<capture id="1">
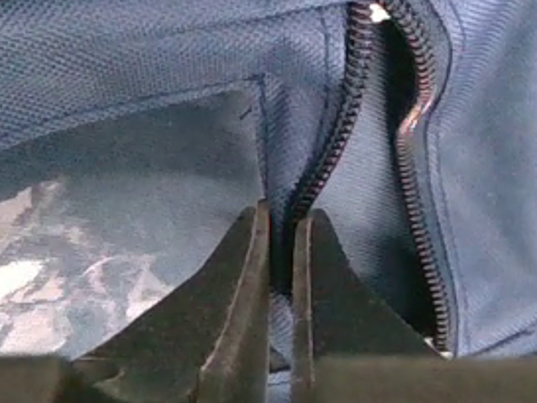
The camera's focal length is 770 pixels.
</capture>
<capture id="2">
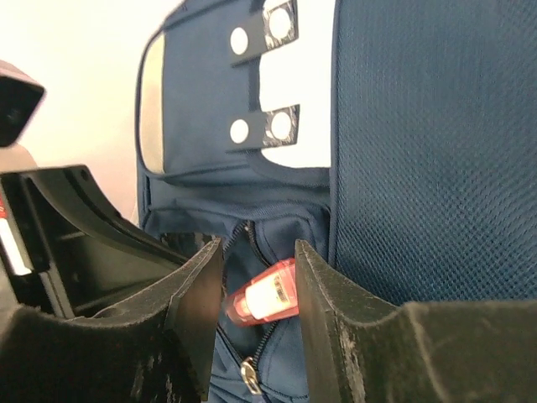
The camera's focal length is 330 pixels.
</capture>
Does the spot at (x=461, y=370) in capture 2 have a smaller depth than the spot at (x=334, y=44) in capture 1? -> Yes
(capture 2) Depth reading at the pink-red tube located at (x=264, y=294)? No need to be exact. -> 7 inches
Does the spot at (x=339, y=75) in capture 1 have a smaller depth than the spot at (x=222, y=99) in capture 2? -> Yes
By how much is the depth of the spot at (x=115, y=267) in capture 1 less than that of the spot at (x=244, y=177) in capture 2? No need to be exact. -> 2 inches
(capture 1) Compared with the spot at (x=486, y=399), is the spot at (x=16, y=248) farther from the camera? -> Yes
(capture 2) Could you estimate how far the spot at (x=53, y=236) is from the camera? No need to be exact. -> 7 inches
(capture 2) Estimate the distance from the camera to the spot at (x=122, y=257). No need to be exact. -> 7 inches
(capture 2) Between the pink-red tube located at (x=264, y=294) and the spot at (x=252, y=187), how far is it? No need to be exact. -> 3 inches
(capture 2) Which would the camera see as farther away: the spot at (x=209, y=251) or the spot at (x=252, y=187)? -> The spot at (x=252, y=187)
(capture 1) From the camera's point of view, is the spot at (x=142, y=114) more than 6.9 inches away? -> No
